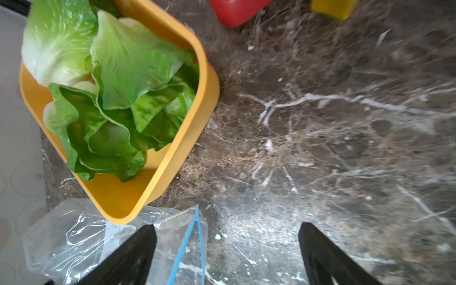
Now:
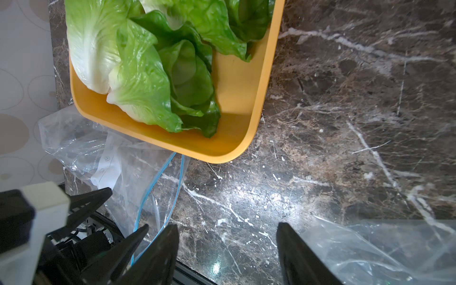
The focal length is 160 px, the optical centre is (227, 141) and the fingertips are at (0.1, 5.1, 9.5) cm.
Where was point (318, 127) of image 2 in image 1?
[364, 194]
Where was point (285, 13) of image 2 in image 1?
[298, 80]
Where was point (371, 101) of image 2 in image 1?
[420, 161]
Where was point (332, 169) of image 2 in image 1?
[394, 243]
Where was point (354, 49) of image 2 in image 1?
[384, 109]
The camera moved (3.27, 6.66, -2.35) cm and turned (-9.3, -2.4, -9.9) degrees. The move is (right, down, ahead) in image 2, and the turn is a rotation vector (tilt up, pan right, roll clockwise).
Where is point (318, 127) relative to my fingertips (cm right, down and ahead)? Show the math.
Match in image 1: (364, 194)
Lens distortion: small
Corrected for the turn = (364, 194) rotated by (9.3, 2.4, 9.9) degrees = (360, 190)
Parallax in y = 190 - 127 = 63 px
Pixels from centre = 190 - 141 = 49 px
Depth = (focal length · move down - pixels from centre · move ahead) / parallax = (160 · 6.66 - 49 · (-2.35)) / 63 = (1065.6 - (-115.15)) / 63 = 1180.75 / 63 = 18.7 cm
Right of the camera ≈ 10.7 cm
Down from the camera ≈ -1.5 cm
From the fingertips = (right, down, depth) - fingertips = (10.7, -1.5, 18.7) - (0.1, 5.1, 9.5) = (10.6, -6.6, 9.2) cm
Between the fingers? no
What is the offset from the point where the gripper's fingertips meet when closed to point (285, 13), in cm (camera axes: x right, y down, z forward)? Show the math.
Match in image 1: (298, 80)
Lens distortion: small, but non-square pixels can throw off triangulation
Depth ≈ 19.7 cm
Right of the camera ≈ 7.2 cm
Down from the camera ≈ -14.7 cm
From the fingertips = (right, down, depth) - fingertips = (7.2, -14.7, 19.7) - (0.1, 5.1, 9.5) = (7.1, -19.8, 10.2) cm
Between the fingers? no
